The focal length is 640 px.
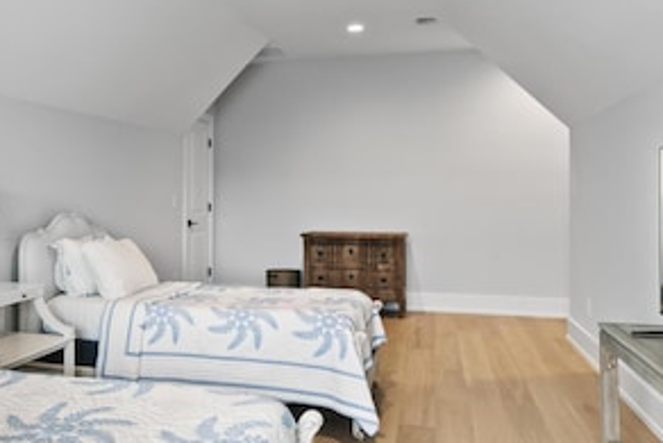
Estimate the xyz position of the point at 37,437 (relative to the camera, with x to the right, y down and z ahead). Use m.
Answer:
(-0.81, 0.59, 1.70)

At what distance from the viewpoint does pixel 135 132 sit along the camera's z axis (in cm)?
534

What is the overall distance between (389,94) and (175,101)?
2523 mm

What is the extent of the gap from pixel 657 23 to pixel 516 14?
3.70ft

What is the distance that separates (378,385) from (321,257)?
7.93 feet

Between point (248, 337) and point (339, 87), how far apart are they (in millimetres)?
4185

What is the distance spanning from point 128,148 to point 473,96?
3.57 m

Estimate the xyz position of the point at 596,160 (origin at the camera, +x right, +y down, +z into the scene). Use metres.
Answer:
(1.78, -0.45, 4.89)

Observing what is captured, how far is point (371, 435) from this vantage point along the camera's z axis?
3.41 m

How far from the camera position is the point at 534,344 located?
18.7ft

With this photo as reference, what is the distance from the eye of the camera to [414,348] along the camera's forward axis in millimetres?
5491

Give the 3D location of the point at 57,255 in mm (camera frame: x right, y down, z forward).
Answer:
(-1734, 221, 3854)

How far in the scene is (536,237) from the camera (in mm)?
6849

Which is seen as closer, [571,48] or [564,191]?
[571,48]

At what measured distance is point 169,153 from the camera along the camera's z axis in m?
6.02

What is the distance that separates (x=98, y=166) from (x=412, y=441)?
2920mm

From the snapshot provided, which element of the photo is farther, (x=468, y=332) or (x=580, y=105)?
(x=468, y=332)

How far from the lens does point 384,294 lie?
6.68 m

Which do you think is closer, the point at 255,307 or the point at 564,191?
the point at 255,307

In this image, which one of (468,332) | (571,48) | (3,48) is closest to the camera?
(3,48)

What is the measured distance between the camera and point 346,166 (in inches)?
280

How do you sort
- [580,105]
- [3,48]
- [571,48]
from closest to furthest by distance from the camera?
[3,48], [571,48], [580,105]

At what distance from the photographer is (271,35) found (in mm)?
5601
